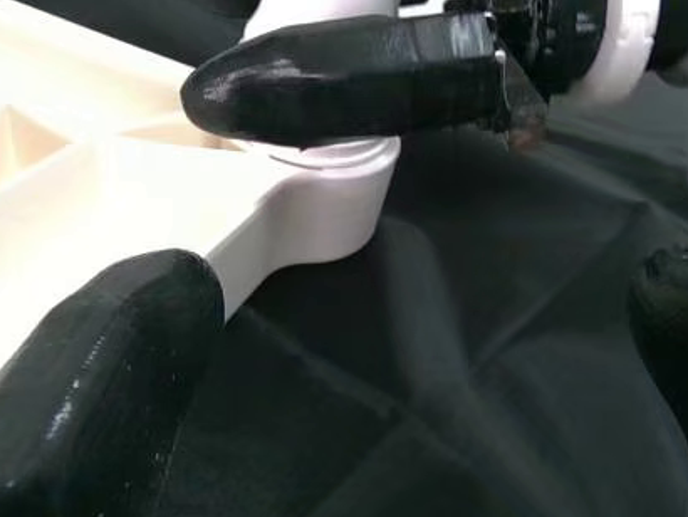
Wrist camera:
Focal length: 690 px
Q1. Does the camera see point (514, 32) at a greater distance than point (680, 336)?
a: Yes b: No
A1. a: Yes

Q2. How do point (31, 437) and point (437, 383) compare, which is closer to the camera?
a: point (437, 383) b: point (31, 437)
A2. b: point (31, 437)

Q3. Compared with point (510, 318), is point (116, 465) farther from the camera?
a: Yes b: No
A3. b: No

